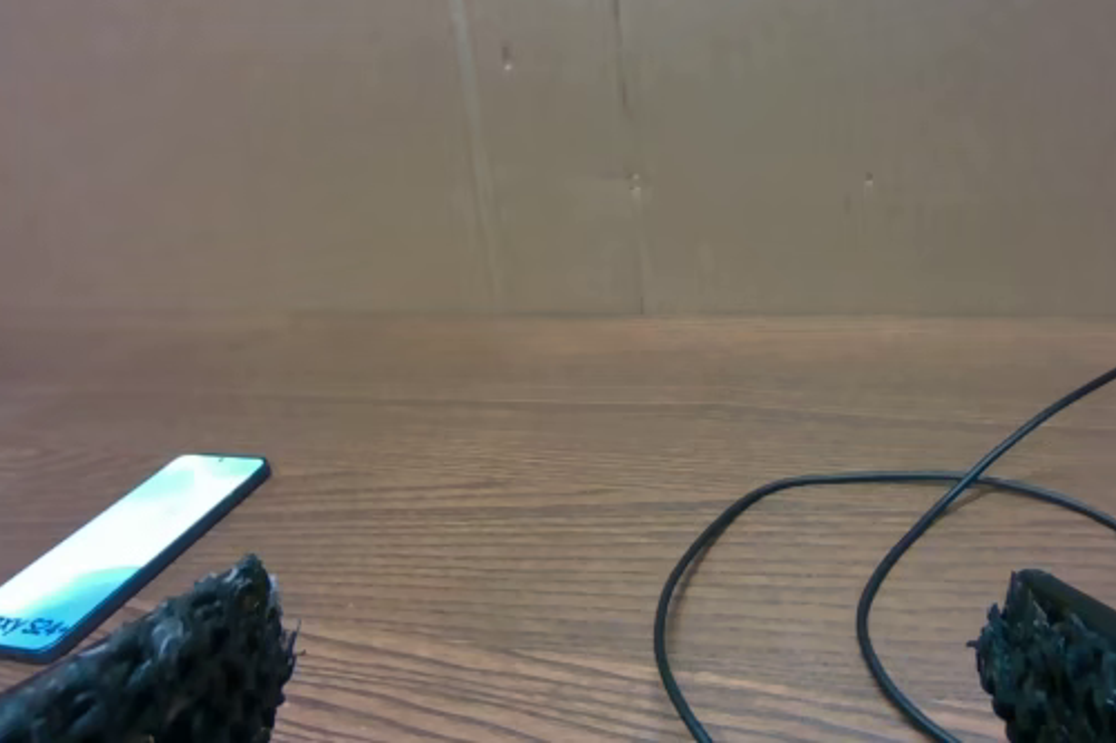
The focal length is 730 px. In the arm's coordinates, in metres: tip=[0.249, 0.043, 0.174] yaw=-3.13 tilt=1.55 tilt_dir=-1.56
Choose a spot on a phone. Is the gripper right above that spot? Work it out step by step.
Phone: at (50, 605)
Spot straight below the gripper: below the picture
Gap right in the picture ≈ -0.324 m
Gap up in the picture ≈ 0.198 m
Picture right, in the arm's axes = (cos(yaw), sin(yaw)) = (cos(-3.13), sin(-3.13)) = (-1.000, -0.012)
Picture up, in the arm's axes = (-sin(yaw), cos(yaw)) = (0.012, -1.000)
Move = gap right * picture right + gap up * picture up = -0.324 * (-1.000, -0.012) + 0.198 * (0.012, -1.000) = (0.326, -0.194) m
New position = tip + move = (0.249, 0.043) + (0.326, -0.194) = (0.575, -0.151) m
Distance to move = sqrt(0.326^2 + (-0.194)^2) = 0.379 m
Lined up (within 0.02 m)? 0.379 >= 0.02, so no
